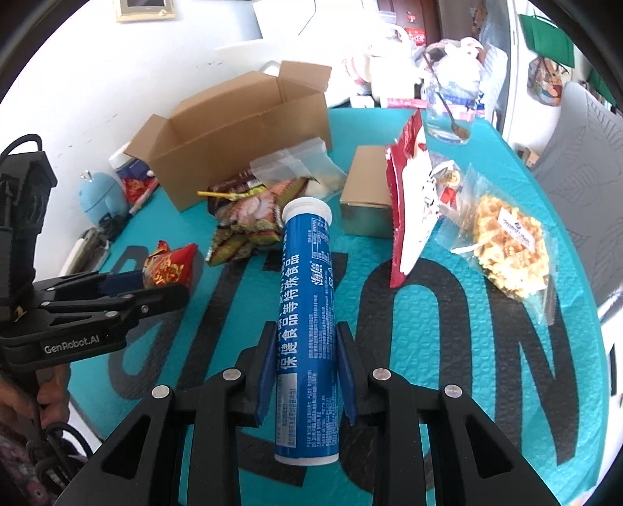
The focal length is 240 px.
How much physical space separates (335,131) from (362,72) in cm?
25.2

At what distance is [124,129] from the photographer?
37.8cm

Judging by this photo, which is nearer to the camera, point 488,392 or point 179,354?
point 488,392

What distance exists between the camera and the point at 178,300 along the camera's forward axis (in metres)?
0.147

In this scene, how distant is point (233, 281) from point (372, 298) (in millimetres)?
116

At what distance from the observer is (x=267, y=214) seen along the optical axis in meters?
0.163

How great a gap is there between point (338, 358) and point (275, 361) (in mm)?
27

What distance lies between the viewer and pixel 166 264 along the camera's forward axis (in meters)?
0.150

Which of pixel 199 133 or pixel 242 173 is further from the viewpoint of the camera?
pixel 199 133

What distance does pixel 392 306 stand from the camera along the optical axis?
0.159 m

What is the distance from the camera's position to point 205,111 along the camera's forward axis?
37.6 cm

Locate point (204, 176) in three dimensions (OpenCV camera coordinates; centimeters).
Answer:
(-12.8, -11.1, 26.6)

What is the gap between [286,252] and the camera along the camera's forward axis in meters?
0.134

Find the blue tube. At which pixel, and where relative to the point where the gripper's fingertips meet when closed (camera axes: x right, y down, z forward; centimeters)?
(307,323), offset (-0.1, -1.1, -2.5)

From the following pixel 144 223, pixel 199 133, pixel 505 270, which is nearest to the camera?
pixel 505 270

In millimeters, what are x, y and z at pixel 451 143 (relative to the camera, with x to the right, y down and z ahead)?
(216, -182, 277)

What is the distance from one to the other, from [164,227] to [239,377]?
0.283 m

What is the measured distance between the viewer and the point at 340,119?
0.371 metres
